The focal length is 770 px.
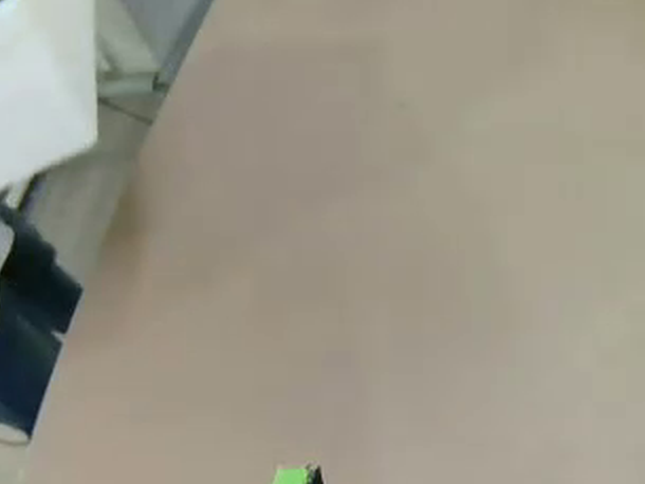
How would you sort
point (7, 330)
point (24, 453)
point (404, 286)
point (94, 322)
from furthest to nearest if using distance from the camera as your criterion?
point (24, 453) > point (7, 330) > point (94, 322) > point (404, 286)

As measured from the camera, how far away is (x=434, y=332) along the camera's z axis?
1.781ft

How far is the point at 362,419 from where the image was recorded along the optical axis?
523 millimetres

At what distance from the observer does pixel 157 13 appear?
227.2 cm

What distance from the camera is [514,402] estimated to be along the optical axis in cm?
49.4

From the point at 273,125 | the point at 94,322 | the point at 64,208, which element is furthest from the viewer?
the point at 64,208

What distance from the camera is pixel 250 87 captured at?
0.757 m

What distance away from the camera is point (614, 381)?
0.479 m

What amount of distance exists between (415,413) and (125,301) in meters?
0.279

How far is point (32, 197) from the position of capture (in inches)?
87.30

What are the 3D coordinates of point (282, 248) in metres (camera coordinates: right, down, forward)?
(-0.033, 0.005, 0.629)

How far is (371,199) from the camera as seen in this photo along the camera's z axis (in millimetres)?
630

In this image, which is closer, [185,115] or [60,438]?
[60,438]

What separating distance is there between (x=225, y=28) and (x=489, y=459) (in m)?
0.560

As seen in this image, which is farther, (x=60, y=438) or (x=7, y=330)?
(x=7, y=330)

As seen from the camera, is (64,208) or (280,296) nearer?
(280,296)

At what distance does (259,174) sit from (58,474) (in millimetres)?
310

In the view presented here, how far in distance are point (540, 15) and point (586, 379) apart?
0.380 meters

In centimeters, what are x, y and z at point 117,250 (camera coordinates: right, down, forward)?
(-18.8, 0.7, 68.6)

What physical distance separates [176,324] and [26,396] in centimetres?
32.4

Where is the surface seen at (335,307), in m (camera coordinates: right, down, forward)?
(0.009, 0.050, 0.581)

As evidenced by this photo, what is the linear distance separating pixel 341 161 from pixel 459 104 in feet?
0.381

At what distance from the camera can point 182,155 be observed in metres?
0.731
